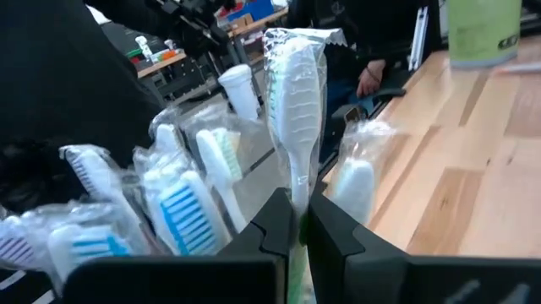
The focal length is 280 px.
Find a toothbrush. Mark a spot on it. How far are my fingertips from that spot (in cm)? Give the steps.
Where the fingertips would meet: at (297, 200), depth ≈ 10.9 cm
Toothbrush: at (352, 194), depth ≈ 9.9 cm
Ahead = object depth - fingertip depth = 9.9 - 10.9 = -1.0 cm
Right of the fingertips ≈ 1.9 cm
Down from the fingertips ≈ -0.4 cm
Distance = √(ahead² + right² + down²) = √((-1.0)² + 1.9² + (-0.4)²) = 2.2 cm
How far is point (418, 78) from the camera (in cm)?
57.9
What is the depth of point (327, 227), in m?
0.071
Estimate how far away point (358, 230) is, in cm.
7.0
